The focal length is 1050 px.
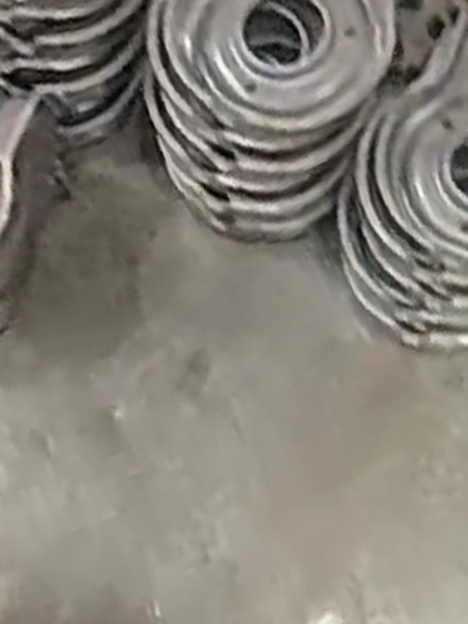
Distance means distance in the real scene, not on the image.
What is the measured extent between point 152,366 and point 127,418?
0.030 metres

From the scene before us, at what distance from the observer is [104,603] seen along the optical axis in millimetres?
499

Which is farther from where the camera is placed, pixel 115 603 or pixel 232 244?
pixel 232 244

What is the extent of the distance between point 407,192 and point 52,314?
20.2 centimetres

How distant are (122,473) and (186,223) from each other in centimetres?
13.8

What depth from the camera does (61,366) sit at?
1.802 ft

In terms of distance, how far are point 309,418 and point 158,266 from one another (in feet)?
0.381

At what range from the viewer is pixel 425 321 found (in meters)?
0.517

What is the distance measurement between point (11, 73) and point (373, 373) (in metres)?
0.235

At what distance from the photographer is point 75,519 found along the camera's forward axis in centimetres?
51.9

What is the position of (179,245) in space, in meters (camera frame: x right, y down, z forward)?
(-0.029, -0.035, 0.570)

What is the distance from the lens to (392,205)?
19.05 inches

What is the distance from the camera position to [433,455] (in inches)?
20.41

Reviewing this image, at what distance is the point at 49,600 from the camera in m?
0.500

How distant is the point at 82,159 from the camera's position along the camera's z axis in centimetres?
60.4

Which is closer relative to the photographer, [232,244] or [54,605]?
[54,605]

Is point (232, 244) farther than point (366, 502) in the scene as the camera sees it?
Yes

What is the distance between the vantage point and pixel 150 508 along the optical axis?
0.519 m

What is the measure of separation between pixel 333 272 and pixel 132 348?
0.111 metres

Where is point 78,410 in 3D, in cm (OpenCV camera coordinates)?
(-7.8, 5.0, 54.0)

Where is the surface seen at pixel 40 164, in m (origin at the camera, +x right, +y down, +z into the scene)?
(-0.091, -0.070, 0.517)
